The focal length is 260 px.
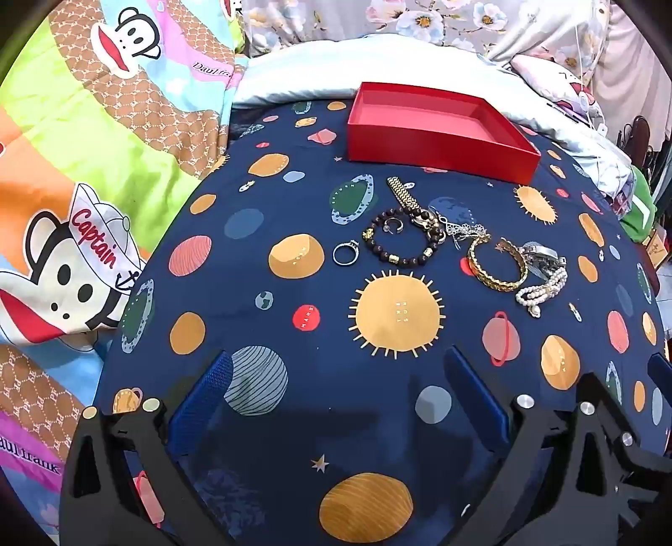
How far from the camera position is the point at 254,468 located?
0.119m

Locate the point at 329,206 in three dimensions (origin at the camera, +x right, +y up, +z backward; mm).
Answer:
(-7, 65, -246)

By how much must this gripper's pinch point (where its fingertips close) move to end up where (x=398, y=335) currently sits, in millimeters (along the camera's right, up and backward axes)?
(43, -7, -37)

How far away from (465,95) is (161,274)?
553 millimetres

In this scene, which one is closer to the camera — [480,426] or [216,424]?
[480,426]

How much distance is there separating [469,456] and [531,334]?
10.6cm

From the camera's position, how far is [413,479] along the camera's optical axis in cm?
11.2

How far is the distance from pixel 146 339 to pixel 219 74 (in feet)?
2.002

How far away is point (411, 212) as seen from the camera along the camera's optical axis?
228 mm

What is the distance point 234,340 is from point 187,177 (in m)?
0.309

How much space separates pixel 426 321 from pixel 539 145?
0.481 meters

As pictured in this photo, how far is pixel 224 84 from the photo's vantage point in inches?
16.81

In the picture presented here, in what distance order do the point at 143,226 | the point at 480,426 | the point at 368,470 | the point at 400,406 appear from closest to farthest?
1. the point at 480,426
2. the point at 368,470
3. the point at 400,406
4. the point at 143,226

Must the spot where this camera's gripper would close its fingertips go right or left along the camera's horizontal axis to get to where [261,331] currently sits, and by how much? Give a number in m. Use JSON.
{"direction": "left", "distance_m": 0.052}

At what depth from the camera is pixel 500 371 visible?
145 millimetres

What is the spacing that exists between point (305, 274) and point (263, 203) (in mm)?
105

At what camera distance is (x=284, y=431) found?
134mm

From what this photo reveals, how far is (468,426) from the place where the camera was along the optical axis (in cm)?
12.7

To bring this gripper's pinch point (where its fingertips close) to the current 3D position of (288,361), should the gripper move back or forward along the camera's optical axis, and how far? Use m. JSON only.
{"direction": "forward", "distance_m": 0.030}

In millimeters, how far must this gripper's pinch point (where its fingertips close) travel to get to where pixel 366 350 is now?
42

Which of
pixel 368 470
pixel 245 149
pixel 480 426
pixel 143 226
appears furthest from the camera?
pixel 245 149

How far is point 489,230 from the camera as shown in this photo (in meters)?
0.219

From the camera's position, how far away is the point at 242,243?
8.76 inches

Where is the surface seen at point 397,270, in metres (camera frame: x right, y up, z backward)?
(0.049, 0.002, -0.199)

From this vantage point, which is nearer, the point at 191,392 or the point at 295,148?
the point at 191,392

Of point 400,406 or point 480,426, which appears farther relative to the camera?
point 400,406

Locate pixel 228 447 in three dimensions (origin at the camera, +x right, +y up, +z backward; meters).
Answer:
(-0.068, -0.111, -0.126)
